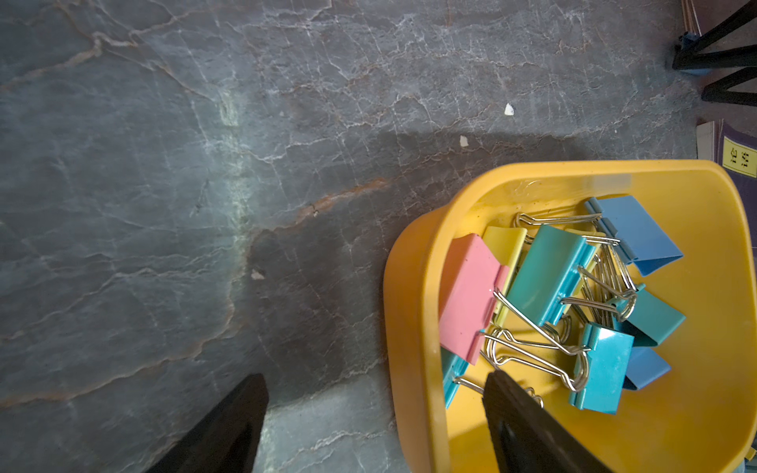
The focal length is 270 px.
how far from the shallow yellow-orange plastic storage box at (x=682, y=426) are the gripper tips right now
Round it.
Around 22 centimetres
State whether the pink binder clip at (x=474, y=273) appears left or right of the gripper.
Right
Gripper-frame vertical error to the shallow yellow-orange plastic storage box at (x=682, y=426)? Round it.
9 centimetres down
